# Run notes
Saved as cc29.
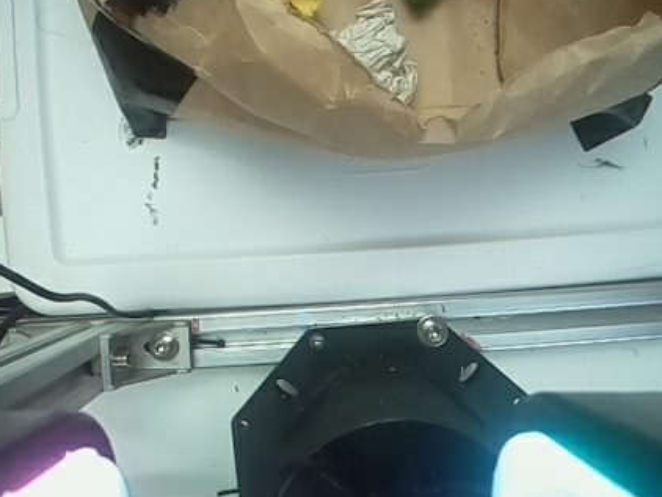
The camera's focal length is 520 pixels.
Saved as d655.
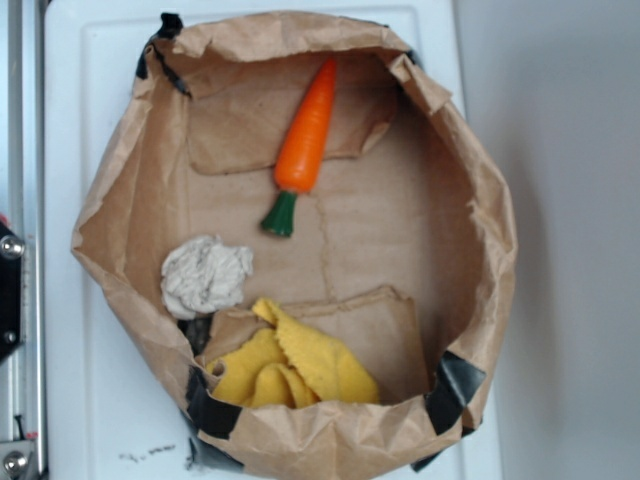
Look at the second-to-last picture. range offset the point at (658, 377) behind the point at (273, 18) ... 0.123m
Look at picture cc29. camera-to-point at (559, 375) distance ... 0.273m
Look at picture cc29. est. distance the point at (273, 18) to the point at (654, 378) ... 0.263m
